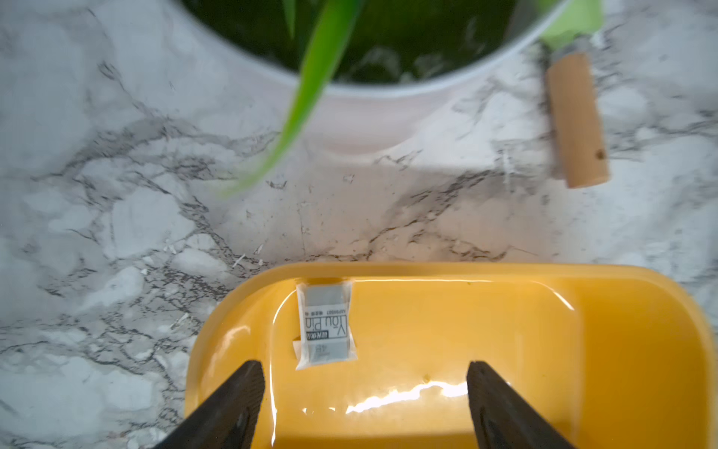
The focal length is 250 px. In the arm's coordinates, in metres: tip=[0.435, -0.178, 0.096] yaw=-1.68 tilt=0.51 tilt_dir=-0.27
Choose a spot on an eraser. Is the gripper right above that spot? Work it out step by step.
Eraser: pixel (326, 324)
Where the gripper would land: (353, 313)
Gap right in the image ≈ -0.018 m
Gap up in the image ≈ -0.005 m
Image right, in the arm's axes = (cos(yaw), sin(yaw)) = (cos(-1.68), sin(-1.68)) = (-0.109, -0.994)
Image up, in the arm's axes = (-sin(yaw), cos(yaw)) = (0.994, -0.109)
Move = gap right · image right + gap up · image up = -0.018 · (-0.109, -0.994) + (-0.005) · (0.994, -0.109) = (-0.003, 0.018) m
Target = tip + move = (0.435, -0.178) + (-0.003, 0.018) = (0.432, -0.160) m
Distance to move = √((-0.003)² + 0.018²) = 0.018 m
Lined up (within 0.02 m)? 0.018 < 0.02, so yes
